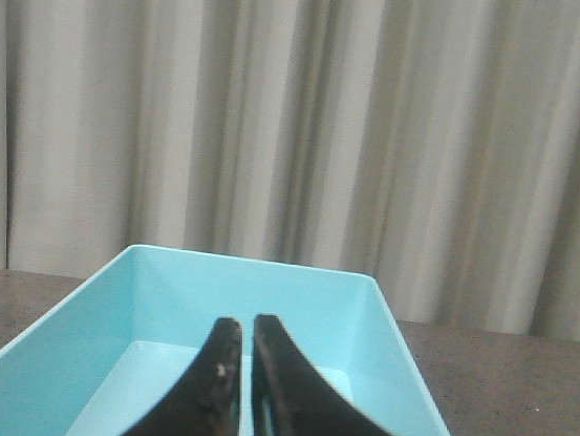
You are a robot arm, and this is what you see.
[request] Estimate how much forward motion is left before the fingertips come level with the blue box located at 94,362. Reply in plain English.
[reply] Looking down the gripper's axis, the fingertips are behind the blue box located at 94,362 by 10.0 in.
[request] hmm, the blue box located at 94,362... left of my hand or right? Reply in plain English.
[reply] In this image, the blue box located at 94,362 sits on the gripper's left.
